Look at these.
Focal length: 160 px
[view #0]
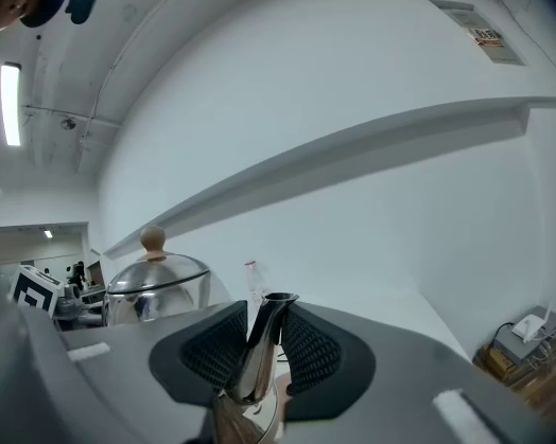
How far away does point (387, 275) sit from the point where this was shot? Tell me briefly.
Estimated at 0.591 metres.

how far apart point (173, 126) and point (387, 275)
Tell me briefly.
Looks like 1.452 metres.

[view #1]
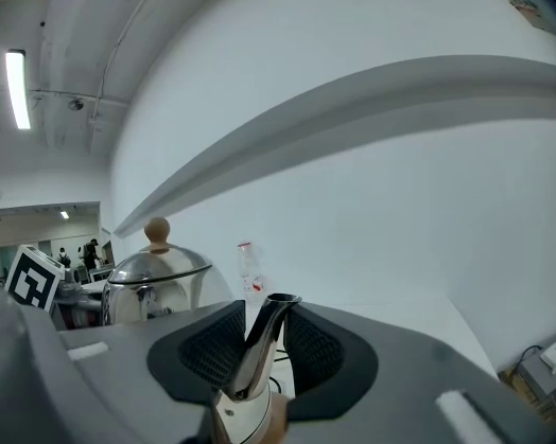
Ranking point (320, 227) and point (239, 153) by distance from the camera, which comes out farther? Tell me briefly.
Point (239, 153), I'd say.

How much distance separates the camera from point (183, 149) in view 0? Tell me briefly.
Roughly 0.802 metres from the viewpoint.

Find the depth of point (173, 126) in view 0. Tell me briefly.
Its depth is about 0.848 metres.

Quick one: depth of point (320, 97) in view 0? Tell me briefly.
Estimated at 0.510 metres.

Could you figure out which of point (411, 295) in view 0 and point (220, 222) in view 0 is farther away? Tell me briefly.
It would be point (220, 222) in view 0.

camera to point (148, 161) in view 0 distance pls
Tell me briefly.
I'd estimate 0.976 metres.

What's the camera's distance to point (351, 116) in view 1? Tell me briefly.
Around 0.457 metres.

